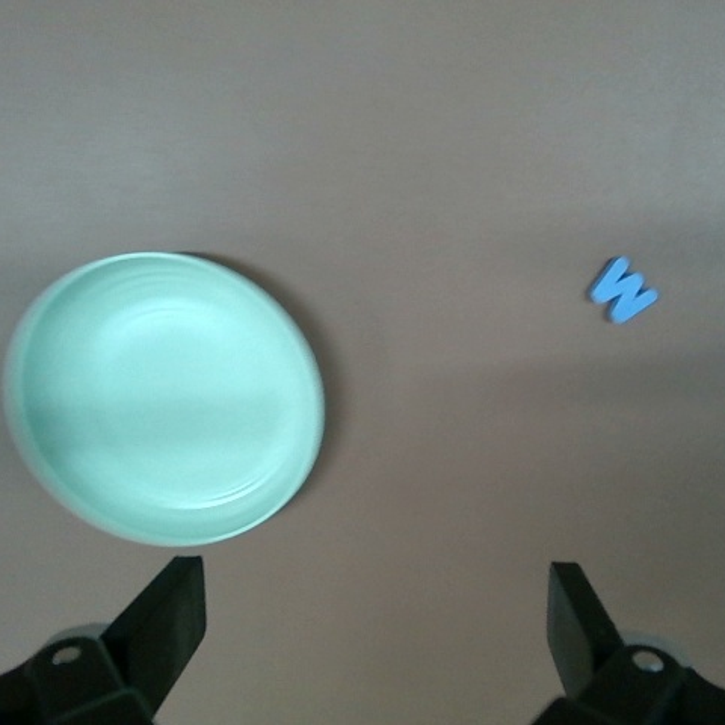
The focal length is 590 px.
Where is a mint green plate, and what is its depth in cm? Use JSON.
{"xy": [162, 385], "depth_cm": 40.1}
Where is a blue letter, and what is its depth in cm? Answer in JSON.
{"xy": [615, 286], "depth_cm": 38.6}
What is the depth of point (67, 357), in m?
0.390
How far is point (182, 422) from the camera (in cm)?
40.8
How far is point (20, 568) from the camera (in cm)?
44.1
